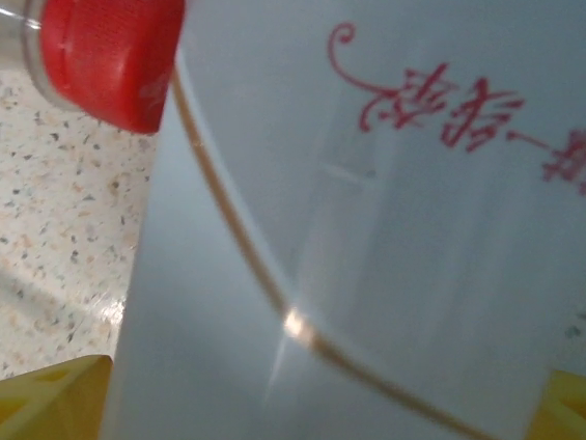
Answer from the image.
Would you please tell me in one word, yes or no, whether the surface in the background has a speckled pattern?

Yes

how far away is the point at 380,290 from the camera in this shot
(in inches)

1.7 inches.

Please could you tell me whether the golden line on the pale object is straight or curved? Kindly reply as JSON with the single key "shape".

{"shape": "curved"}

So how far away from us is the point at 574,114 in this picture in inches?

1.6 inches.

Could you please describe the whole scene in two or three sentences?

A pale blue-grey, smooth object with red East Asian characters and a curved golden line fills most of the view. Part of a clear item with a red cap shows at the upper left, resting over a light speckled surface. Yellow gripper fingers are partly visible at the two lower corners.

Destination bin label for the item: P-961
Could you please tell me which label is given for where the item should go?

The item should go to the bin labelled P-961.

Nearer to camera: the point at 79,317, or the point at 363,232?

The point at 363,232.

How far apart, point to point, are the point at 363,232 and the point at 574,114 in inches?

0.9 inches.

